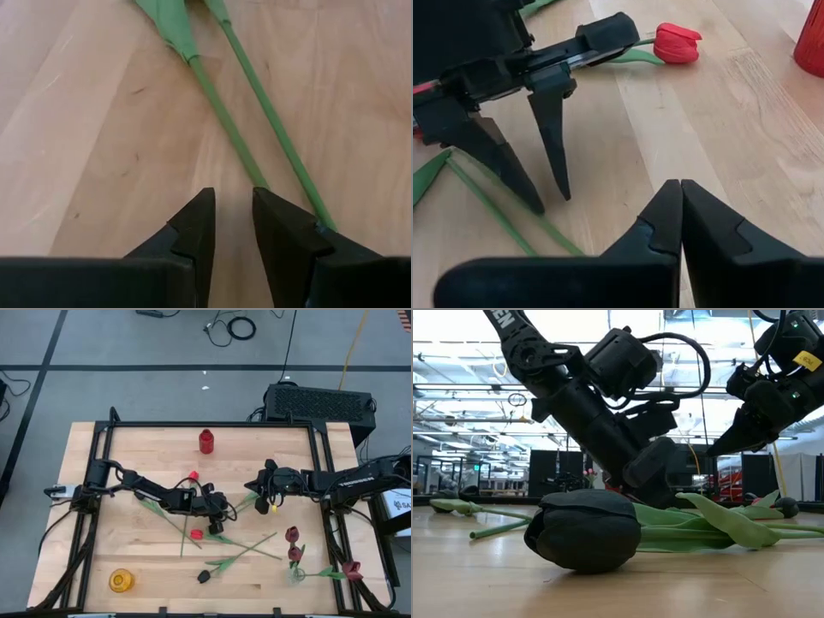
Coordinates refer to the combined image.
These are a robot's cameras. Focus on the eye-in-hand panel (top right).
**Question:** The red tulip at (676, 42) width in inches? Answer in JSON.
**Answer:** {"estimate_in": 1.5}

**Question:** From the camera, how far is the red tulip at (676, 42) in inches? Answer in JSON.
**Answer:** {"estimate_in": 11.1}

